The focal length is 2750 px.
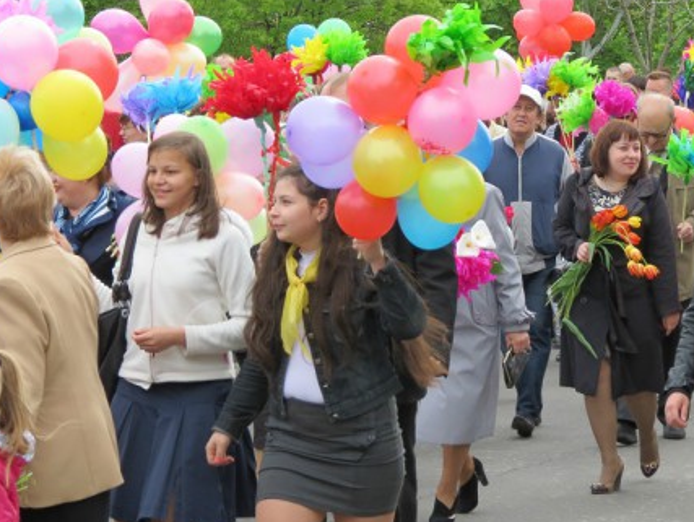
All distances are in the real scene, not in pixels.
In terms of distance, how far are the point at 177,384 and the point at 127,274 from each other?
46 centimetres

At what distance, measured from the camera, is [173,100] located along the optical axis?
1183 centimetres

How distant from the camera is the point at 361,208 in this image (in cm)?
817

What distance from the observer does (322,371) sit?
848cm

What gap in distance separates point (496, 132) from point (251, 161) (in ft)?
21.4

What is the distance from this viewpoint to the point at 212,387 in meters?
9.78

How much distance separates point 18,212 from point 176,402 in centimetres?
132

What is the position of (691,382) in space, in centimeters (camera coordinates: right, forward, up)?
(123, 983, -44)

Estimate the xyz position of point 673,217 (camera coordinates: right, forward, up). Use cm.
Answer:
(219, 1839, 29)

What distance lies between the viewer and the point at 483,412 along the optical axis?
42.9 ft

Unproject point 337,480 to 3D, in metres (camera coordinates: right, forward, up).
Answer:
(-0.03, 8.42, -0.67)

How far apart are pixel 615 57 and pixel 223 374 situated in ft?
188

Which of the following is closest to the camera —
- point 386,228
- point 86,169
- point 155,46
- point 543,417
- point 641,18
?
point 386,228

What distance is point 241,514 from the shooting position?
984cm

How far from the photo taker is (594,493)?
14.2m

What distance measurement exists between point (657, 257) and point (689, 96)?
745 cm

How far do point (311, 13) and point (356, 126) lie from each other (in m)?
53.2

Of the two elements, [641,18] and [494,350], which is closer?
[494,350]

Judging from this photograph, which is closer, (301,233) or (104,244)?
(301,233)

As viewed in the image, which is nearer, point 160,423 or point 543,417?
point 160,423

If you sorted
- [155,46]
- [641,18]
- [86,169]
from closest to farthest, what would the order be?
[86,169]
[155,46]
[641,18]

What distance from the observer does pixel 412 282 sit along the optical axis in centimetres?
923

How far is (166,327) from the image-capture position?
952 centimetres
